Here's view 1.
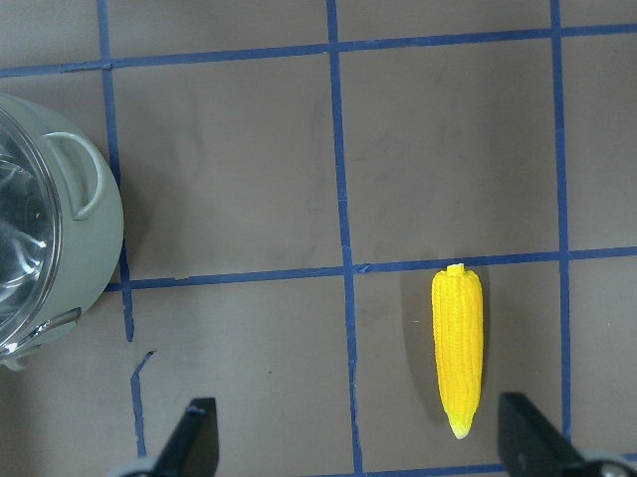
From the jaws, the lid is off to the left as seen in the photo.
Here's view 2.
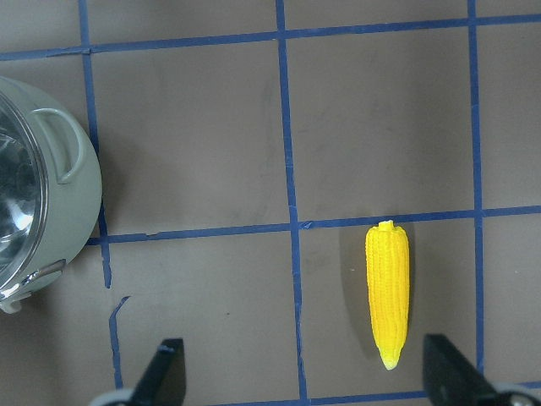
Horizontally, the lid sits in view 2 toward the left.
